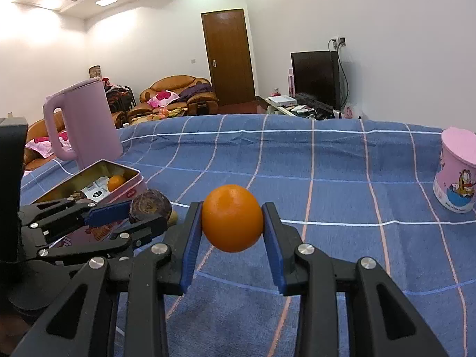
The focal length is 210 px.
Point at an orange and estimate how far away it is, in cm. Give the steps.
Position in the image: (230, 214)
Edge pixels: (232, 184), (232, 252)
Size in pixels = 252 - 184 = 68 px
Actual size ≈ 3.7 cm
Depth = focal length * actual size / size in pixels = 210 * 3.7 / 68 = 11.4 cm
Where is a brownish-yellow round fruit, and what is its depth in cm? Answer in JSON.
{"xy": [115, 181], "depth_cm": 31.3}
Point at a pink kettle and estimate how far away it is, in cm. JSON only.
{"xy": [92, 132], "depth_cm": 43.2}
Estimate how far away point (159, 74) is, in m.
4.021
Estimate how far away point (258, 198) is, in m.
0.276
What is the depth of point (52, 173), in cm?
43.1
